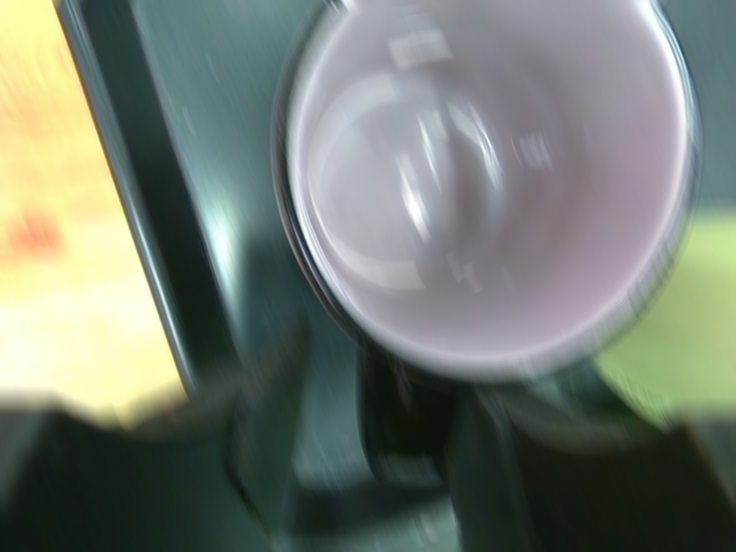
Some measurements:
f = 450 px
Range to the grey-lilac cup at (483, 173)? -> 14 cm
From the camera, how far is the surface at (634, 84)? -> 10 cm
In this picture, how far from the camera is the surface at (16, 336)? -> 15 cm
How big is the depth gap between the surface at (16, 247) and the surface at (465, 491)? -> 5 cm
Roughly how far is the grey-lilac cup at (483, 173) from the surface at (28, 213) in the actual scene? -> 15 cm
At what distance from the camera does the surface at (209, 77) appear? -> 15 cm
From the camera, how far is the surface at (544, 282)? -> 11 cm
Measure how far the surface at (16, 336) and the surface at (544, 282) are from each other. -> 17 cm
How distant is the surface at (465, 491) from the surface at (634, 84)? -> 10 cm
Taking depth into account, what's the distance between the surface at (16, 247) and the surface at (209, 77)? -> 9 cm
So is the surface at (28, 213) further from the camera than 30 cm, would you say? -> no
